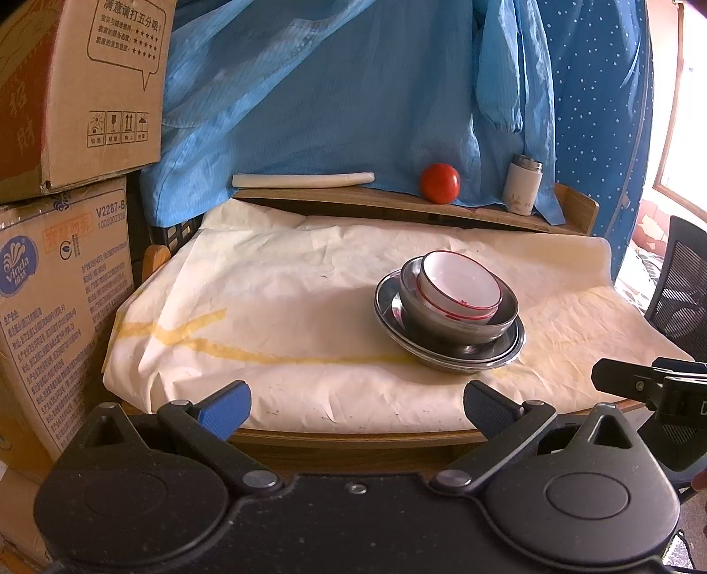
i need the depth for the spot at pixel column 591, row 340 37.8 centimetres
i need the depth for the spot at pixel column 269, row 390 24.3 centimetres
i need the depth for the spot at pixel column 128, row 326 24.6 centimetres
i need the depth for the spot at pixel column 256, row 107 42.0 centimetres
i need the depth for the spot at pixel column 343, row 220 55.1 centimetres
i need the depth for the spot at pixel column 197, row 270 36.2 centimetres
